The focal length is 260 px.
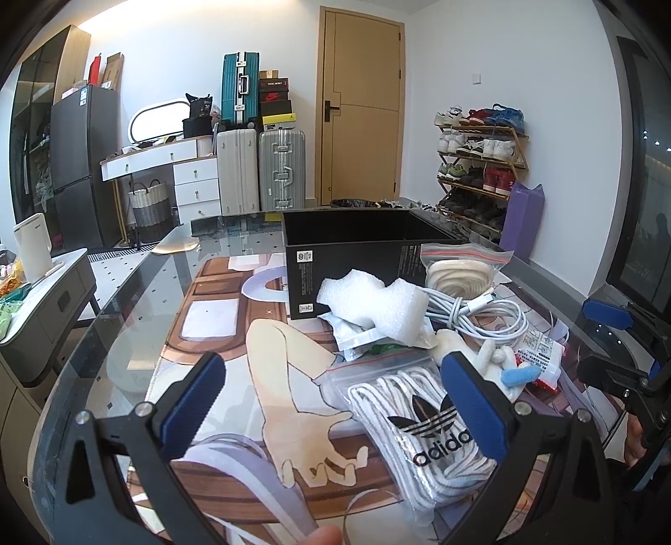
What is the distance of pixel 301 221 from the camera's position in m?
0.303

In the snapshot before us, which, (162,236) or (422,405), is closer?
(422,405)

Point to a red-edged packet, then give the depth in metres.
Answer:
[541,356], 0.156 metres

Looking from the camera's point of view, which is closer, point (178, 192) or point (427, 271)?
point (427, 271)

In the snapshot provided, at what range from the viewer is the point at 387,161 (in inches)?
97.81

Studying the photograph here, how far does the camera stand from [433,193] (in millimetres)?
2198

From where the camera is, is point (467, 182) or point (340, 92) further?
point (340, 92)

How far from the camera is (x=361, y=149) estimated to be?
2342 mm

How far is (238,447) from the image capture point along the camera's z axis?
0.124m

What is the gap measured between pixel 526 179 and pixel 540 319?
1.562 meters

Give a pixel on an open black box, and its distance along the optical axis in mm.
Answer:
[357, 247], 214 mm

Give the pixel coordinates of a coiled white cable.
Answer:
[474, 315]

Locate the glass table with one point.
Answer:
[126, 302]

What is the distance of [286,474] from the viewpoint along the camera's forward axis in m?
0.113

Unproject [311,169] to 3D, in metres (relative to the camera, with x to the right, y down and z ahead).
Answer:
(-0.217, -1.038, 2.301)

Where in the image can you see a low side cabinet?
(46, 294)

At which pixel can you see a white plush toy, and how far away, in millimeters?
[491, 361], 157 millimeters

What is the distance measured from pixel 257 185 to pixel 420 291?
186.5cm

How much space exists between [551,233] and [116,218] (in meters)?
3.230

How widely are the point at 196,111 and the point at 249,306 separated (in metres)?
1.898

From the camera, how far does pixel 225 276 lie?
0.312 metres

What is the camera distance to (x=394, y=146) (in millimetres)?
2415

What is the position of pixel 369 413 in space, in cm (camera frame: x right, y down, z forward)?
(2.1, 7.9, 13.5)
